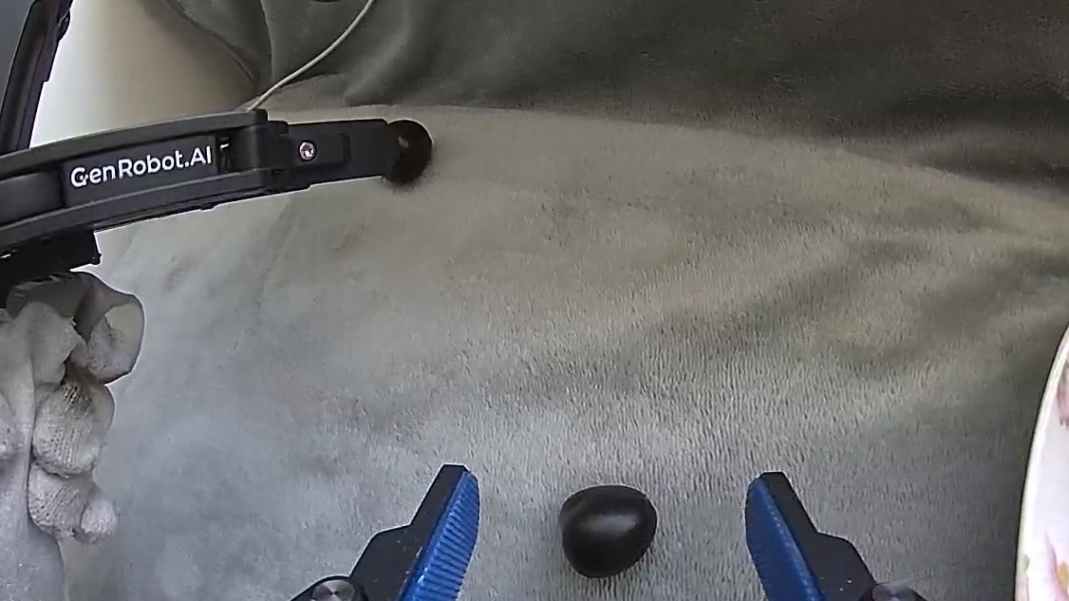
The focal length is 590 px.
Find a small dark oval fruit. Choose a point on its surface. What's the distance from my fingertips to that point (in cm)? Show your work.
Where the fingertips would meet: at (610, 492), depth ≈ 12.9 cm
Small dark oval fruit: at (605, 523), depth ≈ 13.0 cm
Forward = object depth − fingertip depth = 13.0 − 12.9 = 0.1 cm
Right of the fingertips ≈ -0.1 cm
Down from the fingertips ≈ 0.8 cm
Straight-line distance = √(forward² + right² + down²) = √(0.1² + (-0.1)² + 0.8²) = 0.8 cm
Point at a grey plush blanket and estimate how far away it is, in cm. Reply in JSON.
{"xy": [811, 56], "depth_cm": 18.7}
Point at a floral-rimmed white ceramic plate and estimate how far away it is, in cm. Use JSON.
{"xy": [1048, 571], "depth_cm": 9.0}
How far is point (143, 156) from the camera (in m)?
0.09
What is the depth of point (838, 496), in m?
0.13
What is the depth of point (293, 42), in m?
0.27
